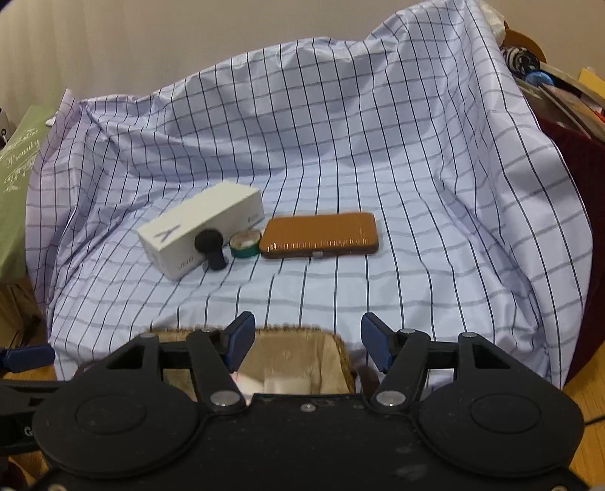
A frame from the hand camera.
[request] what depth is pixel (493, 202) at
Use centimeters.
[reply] 30.6 cm or so.
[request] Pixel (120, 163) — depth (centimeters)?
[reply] It's about 53.0 cm away.
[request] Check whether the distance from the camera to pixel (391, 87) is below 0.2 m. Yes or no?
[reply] No
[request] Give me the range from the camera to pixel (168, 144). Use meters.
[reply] Roughly 0.506 m.
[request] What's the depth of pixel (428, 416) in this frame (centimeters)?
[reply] It's roughly 4.8 cm from the lens.
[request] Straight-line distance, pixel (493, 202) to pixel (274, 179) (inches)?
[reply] I'd say 15.8 in.
